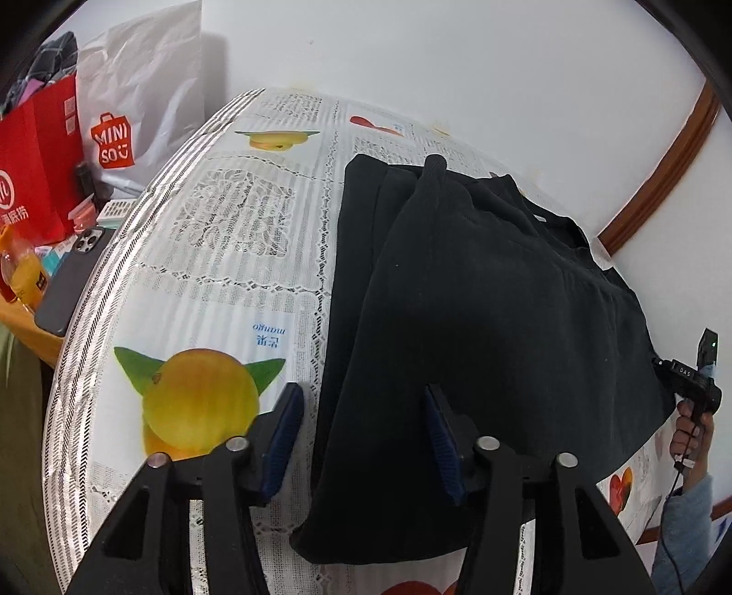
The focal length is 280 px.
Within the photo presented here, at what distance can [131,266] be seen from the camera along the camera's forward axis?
0.408ft

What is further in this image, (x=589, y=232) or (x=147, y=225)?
(x=589, y=232)

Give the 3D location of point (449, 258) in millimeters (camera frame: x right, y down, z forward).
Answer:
(56, -38, 171)

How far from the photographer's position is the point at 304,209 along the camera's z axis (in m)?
0.18

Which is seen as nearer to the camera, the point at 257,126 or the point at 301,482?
the point at 301,482

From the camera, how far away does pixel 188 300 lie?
0.424 feet

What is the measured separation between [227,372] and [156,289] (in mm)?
66

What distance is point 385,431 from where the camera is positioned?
0.11 metres

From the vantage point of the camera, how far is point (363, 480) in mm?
100

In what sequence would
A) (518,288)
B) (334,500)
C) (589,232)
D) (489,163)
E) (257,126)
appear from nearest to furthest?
(334,500) < (518,288) < (257,126) < (489,163) < (589,232)

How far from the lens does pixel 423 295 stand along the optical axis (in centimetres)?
15.0

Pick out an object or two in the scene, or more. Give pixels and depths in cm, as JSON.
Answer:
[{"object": "black garment", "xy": [481, 293], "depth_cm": 16.7}]

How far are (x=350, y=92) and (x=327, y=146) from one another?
0.723 ft

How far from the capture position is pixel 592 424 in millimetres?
149

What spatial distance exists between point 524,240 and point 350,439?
0.22 meters

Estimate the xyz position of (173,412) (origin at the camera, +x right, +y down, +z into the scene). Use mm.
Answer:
(-84, 42, 99)

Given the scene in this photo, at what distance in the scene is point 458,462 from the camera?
7.1 cm

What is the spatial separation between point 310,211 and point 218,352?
0.12 metres
